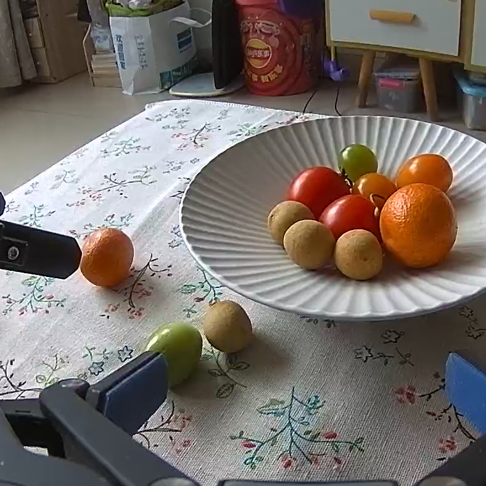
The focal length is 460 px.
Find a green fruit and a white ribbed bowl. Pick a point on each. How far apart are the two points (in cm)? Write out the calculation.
Green fruit: pixel (176, 345), depth ≈ 20.4 cm
White ribbed bowl: pixel (224, 213), depth ≈ 27.1 cm
Gap in the image plane ≈ 6.7 cm
Depth gap = 27.1 − 20.4 = 6.7 cm
Total distance = √(gap in the image plane² + depth gap²) = √(6.7² + 6.7²) = 9.5 cm
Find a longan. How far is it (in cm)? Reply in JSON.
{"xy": [227, 325], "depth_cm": 21.6}
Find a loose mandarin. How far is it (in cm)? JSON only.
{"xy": [107, 257], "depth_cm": 25.6}
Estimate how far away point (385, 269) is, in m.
0.24
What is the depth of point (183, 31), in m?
1.49
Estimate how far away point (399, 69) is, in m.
1.19
